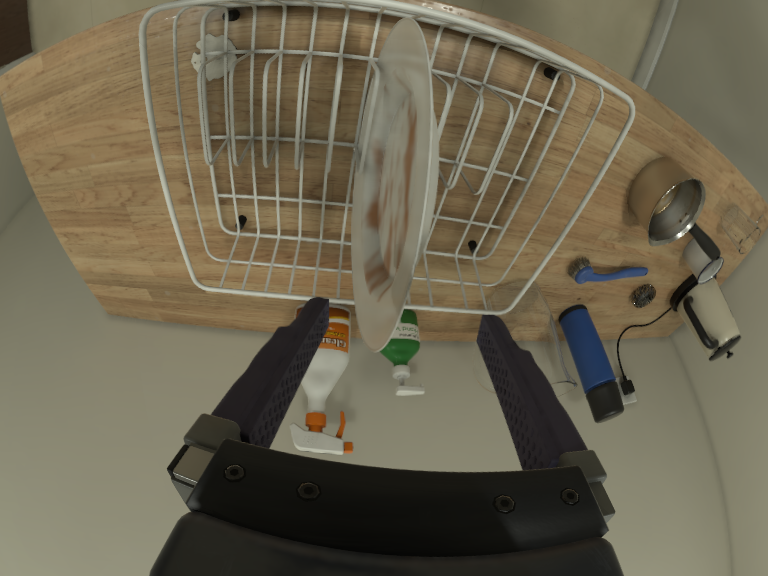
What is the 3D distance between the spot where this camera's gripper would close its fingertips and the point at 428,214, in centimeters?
5.9

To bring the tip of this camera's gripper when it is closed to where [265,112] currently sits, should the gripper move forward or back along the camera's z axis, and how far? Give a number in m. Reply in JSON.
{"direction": "forward", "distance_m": 0.057}

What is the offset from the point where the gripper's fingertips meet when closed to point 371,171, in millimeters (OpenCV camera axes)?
(-24, -135, 137)

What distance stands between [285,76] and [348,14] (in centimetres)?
10.0

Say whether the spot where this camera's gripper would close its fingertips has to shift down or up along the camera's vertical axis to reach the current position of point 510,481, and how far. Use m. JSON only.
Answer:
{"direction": "down", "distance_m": 0.022}

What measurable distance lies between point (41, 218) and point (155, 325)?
3.339ft

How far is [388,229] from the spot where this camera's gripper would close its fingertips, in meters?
0.115

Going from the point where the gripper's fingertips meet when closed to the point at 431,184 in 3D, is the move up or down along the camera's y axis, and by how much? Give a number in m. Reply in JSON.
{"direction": "up", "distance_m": 0.072}

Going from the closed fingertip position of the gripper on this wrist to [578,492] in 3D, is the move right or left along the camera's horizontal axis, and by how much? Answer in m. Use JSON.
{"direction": "right", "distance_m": 0.030}

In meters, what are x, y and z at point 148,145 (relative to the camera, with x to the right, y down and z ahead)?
(-0.314, -0.190, 0.310)

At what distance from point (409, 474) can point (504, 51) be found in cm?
38.0

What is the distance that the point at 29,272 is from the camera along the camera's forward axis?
594 millimetres

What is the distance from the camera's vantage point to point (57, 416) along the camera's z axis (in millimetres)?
396

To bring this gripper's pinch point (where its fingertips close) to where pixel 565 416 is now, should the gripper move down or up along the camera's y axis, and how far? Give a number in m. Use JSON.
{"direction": "down", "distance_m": 0.024}

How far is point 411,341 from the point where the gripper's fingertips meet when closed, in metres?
0.399

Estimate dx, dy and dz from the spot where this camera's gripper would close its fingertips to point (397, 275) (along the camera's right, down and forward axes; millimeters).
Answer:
(-4, -24, 8)

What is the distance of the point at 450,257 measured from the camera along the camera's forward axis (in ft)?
1.657

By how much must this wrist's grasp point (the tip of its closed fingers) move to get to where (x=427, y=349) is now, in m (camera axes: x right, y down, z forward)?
(0.086, 0.120, 0.527)

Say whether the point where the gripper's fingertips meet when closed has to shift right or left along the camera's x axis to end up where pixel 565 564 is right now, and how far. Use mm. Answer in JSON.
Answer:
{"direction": "right", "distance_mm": 19}

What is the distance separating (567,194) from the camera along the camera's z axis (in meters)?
0.408
